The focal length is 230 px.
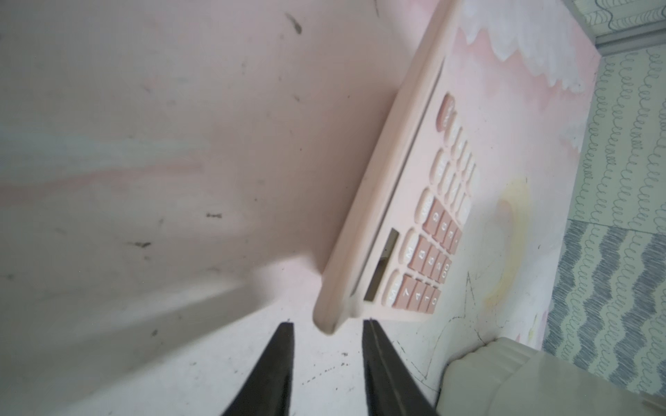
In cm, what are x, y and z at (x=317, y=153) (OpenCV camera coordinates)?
(-0.5, -2.1, 10.6)

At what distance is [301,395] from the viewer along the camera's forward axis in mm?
125

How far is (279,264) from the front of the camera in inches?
4.10

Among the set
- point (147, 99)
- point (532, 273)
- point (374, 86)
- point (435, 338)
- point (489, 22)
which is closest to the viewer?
point (147, 99)

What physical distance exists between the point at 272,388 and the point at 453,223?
0.138 metres

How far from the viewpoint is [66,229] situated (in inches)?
2.50

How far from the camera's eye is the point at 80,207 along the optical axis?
0.065 m

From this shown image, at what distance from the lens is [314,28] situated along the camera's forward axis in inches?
3.77

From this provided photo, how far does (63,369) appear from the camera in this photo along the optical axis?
68 mm

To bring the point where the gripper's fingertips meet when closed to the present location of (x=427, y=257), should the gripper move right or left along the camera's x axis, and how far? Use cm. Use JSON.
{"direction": "right", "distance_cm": 5.8}

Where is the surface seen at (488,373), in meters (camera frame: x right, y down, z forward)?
(0.146, 0.146, 0.213)

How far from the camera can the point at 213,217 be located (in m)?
0.085

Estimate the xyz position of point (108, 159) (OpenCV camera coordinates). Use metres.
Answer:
(-0.063, -0.012, 0.066)

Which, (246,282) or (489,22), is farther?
(489,22)

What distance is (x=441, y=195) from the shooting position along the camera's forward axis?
13.3 centimetres

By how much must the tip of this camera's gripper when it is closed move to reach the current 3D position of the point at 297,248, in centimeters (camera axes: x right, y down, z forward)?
(-1.5, -3.1, 1.3)

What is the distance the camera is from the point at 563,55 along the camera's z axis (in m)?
0.301

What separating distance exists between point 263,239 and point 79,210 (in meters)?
0.055

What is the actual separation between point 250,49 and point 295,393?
5.90 inches

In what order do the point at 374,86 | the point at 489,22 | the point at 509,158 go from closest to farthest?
the point at 374,86
the point at 489,22
the point at 509,158

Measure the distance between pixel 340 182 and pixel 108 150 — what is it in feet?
0.279

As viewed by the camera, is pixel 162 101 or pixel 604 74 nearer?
pixel 162 101

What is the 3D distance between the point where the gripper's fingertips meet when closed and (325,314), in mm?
16

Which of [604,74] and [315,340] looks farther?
[604,74]

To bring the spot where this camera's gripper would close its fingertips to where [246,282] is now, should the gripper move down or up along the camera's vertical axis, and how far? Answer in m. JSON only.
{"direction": "up", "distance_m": 0.020}

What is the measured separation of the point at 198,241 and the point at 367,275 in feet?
0.213
